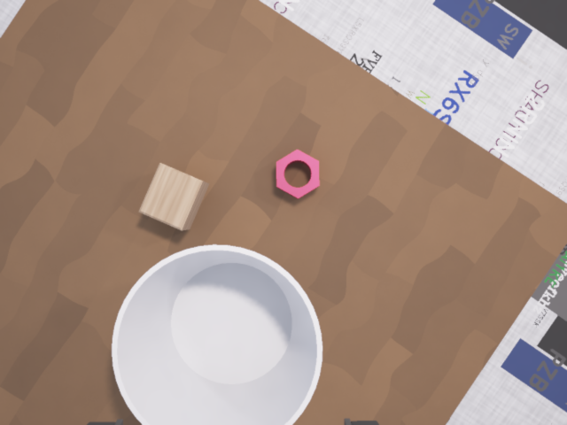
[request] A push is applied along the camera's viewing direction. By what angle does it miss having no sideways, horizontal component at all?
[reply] 1 degree
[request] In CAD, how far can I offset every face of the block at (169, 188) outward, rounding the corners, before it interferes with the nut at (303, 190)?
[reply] 4.3 centimetres
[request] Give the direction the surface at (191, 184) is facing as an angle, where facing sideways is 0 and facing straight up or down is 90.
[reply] 89 degrees
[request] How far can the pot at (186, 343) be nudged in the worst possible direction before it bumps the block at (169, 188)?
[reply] 2.0 centimetres
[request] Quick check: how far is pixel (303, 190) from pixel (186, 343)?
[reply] 11.9 centimetres
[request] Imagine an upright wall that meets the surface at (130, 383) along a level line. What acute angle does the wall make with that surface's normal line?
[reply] 81 degrees
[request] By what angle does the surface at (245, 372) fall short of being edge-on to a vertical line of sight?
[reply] 90 degrees
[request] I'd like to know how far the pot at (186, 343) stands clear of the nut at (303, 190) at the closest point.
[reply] 4.5 centimetres
